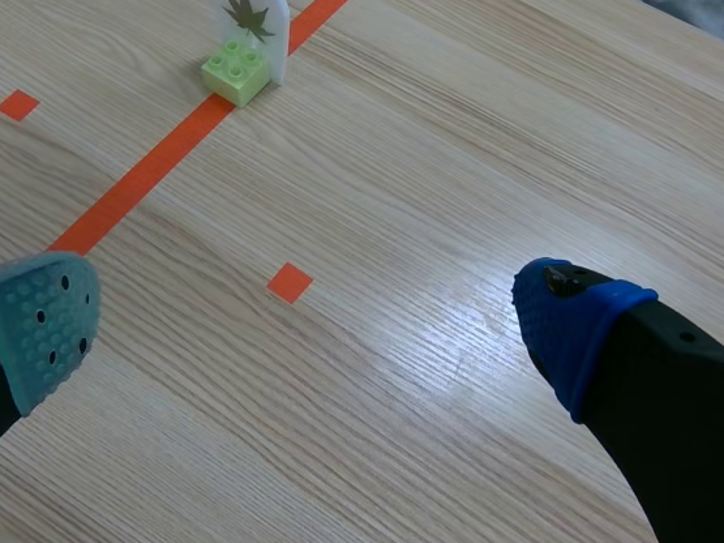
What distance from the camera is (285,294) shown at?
11.62 inches

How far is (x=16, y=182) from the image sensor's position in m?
0.303

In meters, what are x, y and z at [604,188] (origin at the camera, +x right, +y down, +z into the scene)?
(0.168, -0.057, 0.353)

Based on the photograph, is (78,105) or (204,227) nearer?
(204,227)

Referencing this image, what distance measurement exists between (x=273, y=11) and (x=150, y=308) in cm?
18.7

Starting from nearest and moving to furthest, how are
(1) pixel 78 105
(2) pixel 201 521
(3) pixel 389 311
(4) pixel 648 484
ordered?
1. (4) pixel 648 484
2. (2) pixel 201 521
3. (3) pixel 389 311
4. (1) pixel 78 105

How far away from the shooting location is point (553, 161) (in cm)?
35.8

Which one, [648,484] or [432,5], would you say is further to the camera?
[432,5]

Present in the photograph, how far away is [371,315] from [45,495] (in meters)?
0.185

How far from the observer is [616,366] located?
83 mm

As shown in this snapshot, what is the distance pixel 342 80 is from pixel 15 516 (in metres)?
0.320

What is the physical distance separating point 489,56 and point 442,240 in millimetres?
170

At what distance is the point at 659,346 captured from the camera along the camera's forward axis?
0.240ft

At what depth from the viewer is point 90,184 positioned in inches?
12.13

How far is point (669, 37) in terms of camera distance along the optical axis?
42.4 centimetres

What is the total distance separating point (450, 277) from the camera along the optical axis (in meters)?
0.312

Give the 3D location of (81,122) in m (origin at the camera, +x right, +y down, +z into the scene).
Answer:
(-0.183, -0.097, 0.325)

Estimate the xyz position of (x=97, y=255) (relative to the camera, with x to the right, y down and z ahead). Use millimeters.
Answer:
(-153, -9, 290)

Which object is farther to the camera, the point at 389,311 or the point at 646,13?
the point at 646,13

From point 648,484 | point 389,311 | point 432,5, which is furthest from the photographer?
point 432,5

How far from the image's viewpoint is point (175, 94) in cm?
34.3

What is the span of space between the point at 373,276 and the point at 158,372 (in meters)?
0.131

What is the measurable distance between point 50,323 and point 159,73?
0.305 m
